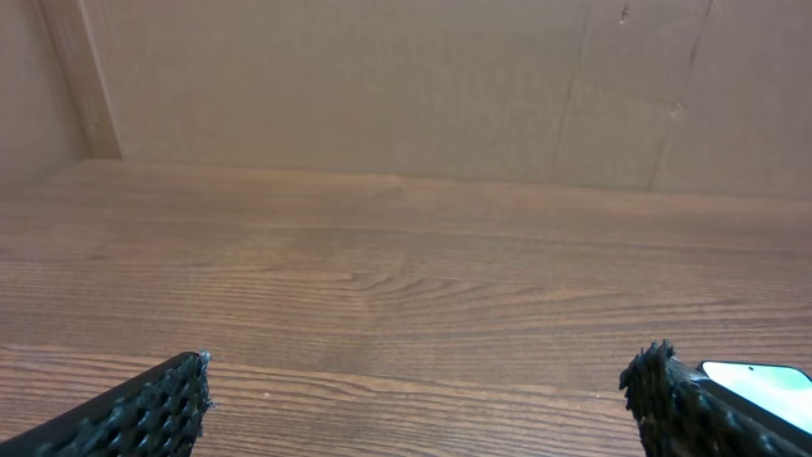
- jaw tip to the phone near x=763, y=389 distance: 33.0 cm.
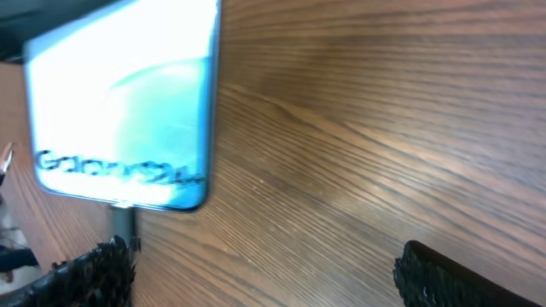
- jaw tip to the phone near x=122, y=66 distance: 8.3 cm.
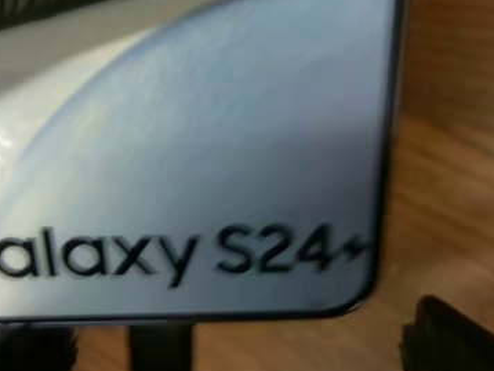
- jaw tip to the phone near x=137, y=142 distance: 5.0 cm.
